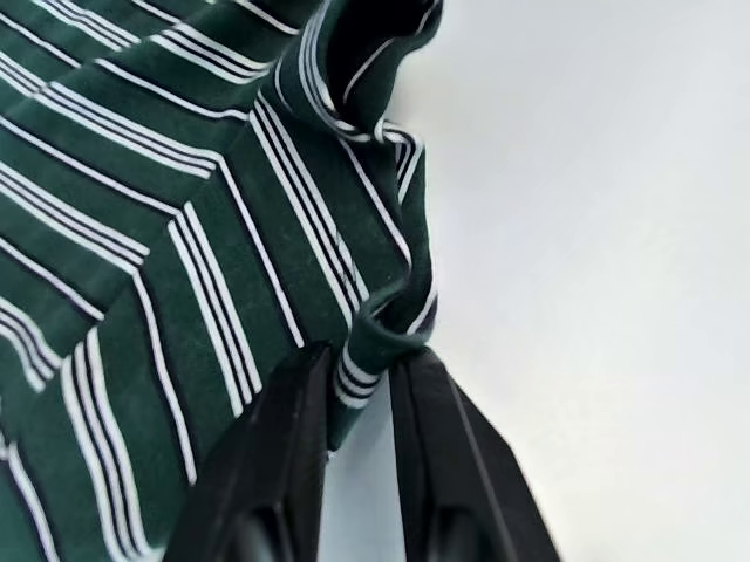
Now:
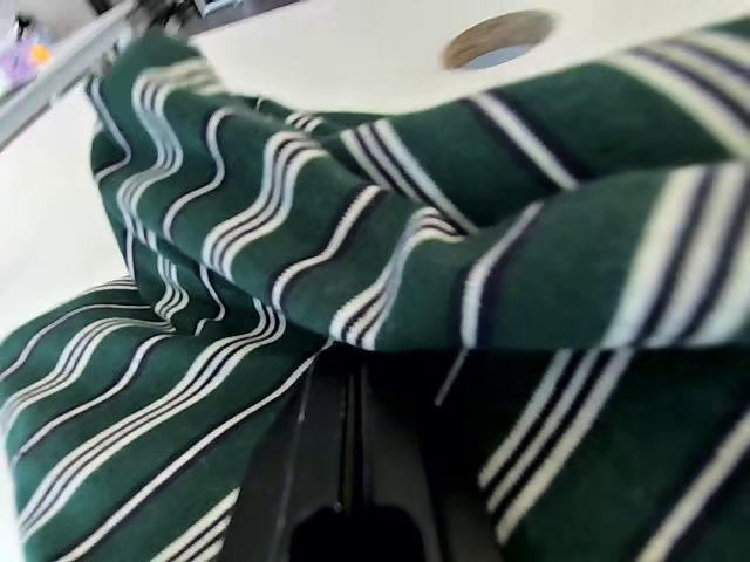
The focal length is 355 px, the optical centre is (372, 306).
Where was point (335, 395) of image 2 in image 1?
on the gripper
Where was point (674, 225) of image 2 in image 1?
out of view
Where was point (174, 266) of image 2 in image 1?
out of view
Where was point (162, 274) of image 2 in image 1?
out of view
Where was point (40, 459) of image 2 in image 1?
out of view
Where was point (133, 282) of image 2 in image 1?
out of view
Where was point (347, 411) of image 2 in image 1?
on the gripper
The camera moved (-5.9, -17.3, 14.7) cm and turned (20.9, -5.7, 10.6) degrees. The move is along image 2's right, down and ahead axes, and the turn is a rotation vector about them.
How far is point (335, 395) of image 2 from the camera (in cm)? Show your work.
In image 1: it moves with the camera, so can't triangulate
Depth by eye ≈ 6.8 cm
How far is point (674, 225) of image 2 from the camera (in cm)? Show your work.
In image 1: out of view, so can't triangulate
Depth by eye ≈ 5.1 cm
